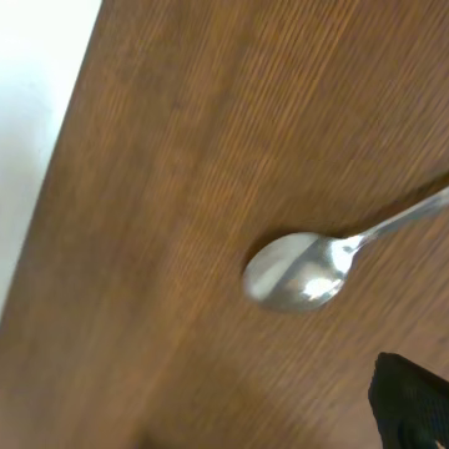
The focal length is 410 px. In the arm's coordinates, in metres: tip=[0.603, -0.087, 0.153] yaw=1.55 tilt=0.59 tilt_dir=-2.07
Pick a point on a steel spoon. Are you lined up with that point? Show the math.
Steel spoon: at (298, 268)
Going straight down, the gripper lands at: (312, 250)
Offset right in the image ~ -0.007 m
Offset up in the image ~ -0.011 m
Image right, in the arm's axes = (cos(yaw), sin(yaw)) = (cos(1.55), sin(1.55)) = (0.021, 1.000)
Image up, in the arm's axes = (-sin(yaw), cos(yaw)) = (-1.000, 0.021)
Move = offset right * image right + offset up * image up = -0.007 * (0.021, 1.000) + (-0.011) * (-1.000, 0.021) = (0.011, -0.007) m
New position = tip + move = (0.603, -0.087) + (0.011, -0.007) = (0.614, -0.094) m
Length of the move = sqrt(0.011**2 + (-0.007)**2) = 0.013 m
Lined up (within 0.02 m)? 0.013 < 0.02, so yes
